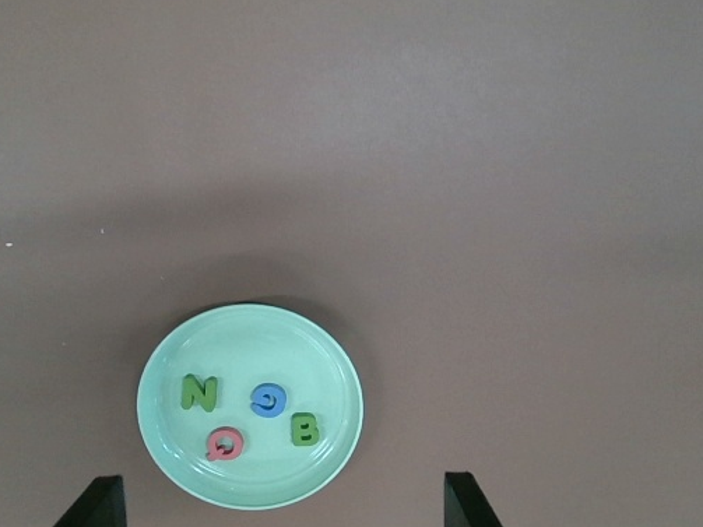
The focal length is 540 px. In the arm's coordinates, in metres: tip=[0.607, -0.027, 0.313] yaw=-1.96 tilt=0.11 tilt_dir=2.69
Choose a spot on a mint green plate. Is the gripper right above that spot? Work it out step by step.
Mint green plate: at (248, 345)
Where the gripper would land: (306, 272)
Error right in the picture ≈ -0.053 m
Error up in the picture ≈ -0.065 m
Picture right, in the arm's axes = (cos(yaw), sin(yaw)) = (cos(-1.96), sin(-1.96)) = (-0.379, -0.925)
Picture up, in the arm's axes = (-sin(yaw), cos(yaw)) = (0.925, -0.379)
Move = error right × picture right + error up × picture up = -0.053 × (-0.379, -0.925) + (-0.065) × (0.925, -0.379) = (-0.040, 0.074) m
Goal = tip + move = (0.607, -0.027) + (-0.040, 0.074) = (0.567, 0.047) m
Distance to move = √((-0.040)² + 0.074²) = 0.084 m
Lined up (within 0.02 m)? 0.084 ≥ 0.02, so no
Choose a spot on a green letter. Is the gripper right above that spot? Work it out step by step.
Green letter: at (192, 389)
Where the gripper would land: (306, 272)
Error right in the picture ≈ -0.104 m
Error up in the picture ≈ -0.104 m
Picture right, in the arm's axes = (cos(yaw), sin(yaw)) = (cos(-1.96), sin(-1.96)) = (-0.379, -0.925)
Picture up, in the arm's axes = (-sin(yaw), cos(yaw)) = (0.925, -0.379)
Move = error right × picture right + error up × picture up = -0.104 × (-0.379, -0.925) + (-0.104) × (0.925, -0.379) = (-0.057, 0.136) m
Goal = tip + move = (0.607, -0.027) + (-0.057, 0.136) = (0.550, 0.109) m
Distance to move = √((-0.057)² + 0.136²) = 0.147 m
Lined up (within 0.02 m)? 0.147 ≥ 0.02, so no
